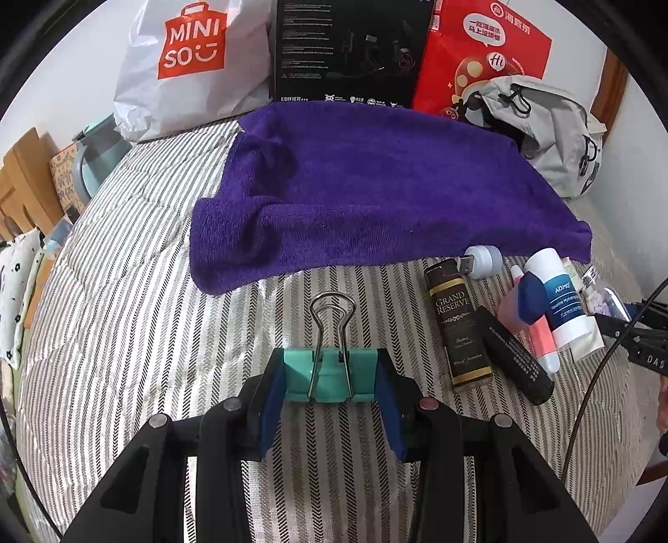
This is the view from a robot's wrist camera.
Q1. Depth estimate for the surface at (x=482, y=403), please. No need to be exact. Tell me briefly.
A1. The surface at (x=482, y=403) lies at roughly 12 cm from the camera.

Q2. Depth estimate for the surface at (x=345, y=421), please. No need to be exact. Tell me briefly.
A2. The surface at (x=345, y=421) lies at roughly 11 cm from the camera.

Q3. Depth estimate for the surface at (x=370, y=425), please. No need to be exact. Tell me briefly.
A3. The surface at (x=370, y=425) lies at roughly 11 cm from the camera.

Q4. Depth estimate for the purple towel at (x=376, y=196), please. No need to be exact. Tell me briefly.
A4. The purple towel at (x=376, y=196) lies at roughly 19 cm from the camera.

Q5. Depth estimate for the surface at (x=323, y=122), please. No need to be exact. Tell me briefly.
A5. The surface at (x=323, y=122) lies at roughly 25 cm from the camera.

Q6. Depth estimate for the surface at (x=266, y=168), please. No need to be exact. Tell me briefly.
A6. The surface at (x=266, y=168) lies at roughly 17 cm from the camera.

